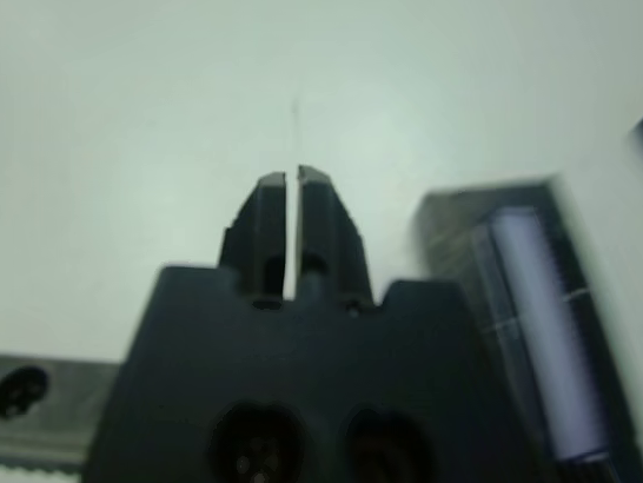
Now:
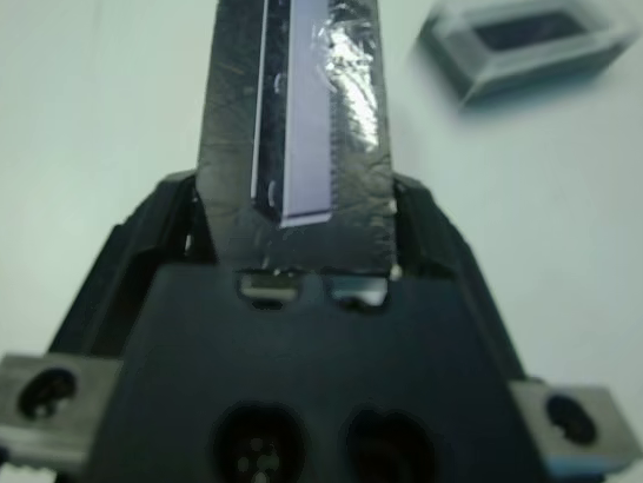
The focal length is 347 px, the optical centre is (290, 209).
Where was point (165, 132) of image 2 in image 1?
[396, 259]
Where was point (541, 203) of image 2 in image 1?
out of view
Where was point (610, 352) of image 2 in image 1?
out of view
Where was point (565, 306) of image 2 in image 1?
out of view
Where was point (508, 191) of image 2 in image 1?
out of view
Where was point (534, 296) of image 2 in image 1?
out of view
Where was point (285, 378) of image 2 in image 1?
on the gripper
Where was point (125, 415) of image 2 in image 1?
on the gripper
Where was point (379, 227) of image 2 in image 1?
out of view
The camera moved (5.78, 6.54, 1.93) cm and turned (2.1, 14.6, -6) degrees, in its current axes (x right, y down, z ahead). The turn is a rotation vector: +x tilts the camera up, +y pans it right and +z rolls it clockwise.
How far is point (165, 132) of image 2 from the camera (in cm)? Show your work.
Same point in image 1: (396, 259)
Lens distortion: small
Corrected for the turn = (396, 259) rotated by (-2.1, -14.6, 6) degrees = (299, 276)
Shift in y = 276 - 132 = 144 px
Pixels from centre = 276 - 209 = 67 px
Depth = (focal length × move down - pixels from centre × move ahead) / shift = (347 × 6.54 - 67 × 1.93) / 144 = (2269.38 - 129.31) / 144 = 2140.07 / 144 = 14.9 cm
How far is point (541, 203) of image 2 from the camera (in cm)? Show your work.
Same point in image 1: out of view, so can't triangulate
Estimated depth ≈ 15.3 cm
